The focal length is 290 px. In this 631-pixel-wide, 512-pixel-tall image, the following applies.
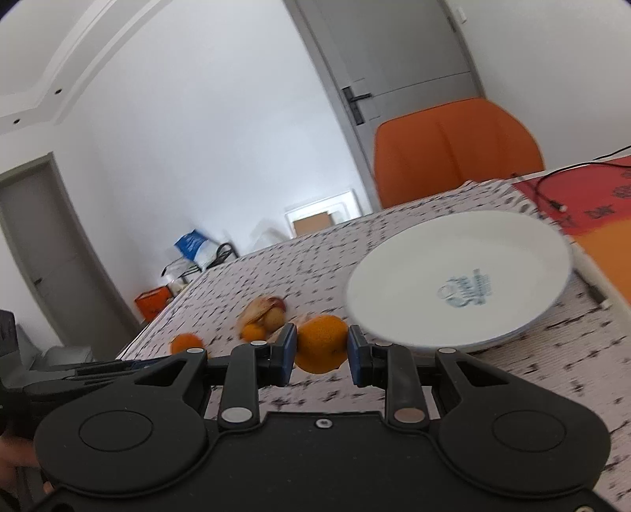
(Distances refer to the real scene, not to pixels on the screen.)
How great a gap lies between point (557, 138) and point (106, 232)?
3.28 meters

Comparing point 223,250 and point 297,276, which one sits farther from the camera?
point 223,250

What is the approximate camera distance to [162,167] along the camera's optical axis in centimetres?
186.2

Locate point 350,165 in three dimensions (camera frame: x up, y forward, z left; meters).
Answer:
(0.556, 1.670, -0.153)

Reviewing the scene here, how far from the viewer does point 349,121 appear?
5.062 ft

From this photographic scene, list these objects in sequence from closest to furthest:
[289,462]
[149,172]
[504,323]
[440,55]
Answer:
[289,462] → [504,323] → [440,55] → [149,172]

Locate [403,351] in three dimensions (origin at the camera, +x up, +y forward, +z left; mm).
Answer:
(-30, 91, -26)

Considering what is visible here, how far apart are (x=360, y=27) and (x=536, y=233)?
1.66 m

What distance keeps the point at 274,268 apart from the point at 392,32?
1572 millimetres

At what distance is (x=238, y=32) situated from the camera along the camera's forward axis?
136.0 cm

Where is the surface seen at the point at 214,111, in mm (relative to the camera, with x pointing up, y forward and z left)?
(956, 1631, 708)

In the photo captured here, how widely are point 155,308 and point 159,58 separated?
2058 millimetres

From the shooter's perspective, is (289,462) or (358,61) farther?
(358,61)

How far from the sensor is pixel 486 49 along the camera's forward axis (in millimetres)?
1016

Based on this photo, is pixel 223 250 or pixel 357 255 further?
pixel 223 250

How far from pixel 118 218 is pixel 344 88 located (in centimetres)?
213.4

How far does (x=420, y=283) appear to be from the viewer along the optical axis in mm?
282

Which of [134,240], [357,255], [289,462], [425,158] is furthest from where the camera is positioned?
[134,240]

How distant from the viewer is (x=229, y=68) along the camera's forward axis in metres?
1.49

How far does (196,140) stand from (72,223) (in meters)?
1.55

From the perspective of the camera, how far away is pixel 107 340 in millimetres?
2094

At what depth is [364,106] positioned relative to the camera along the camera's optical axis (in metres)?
1.49

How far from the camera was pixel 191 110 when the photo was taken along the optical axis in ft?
5.38
